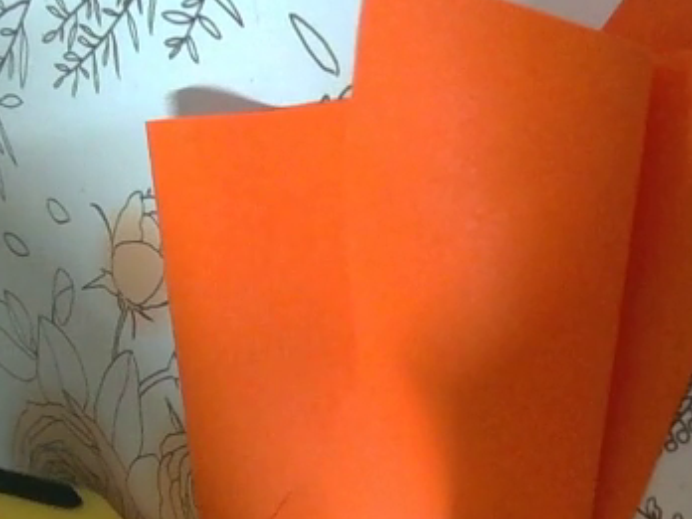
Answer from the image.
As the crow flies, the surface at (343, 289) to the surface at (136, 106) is 4 cm.
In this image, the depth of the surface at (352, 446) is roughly 9 cm.
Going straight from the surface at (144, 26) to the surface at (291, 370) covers 5 cm.
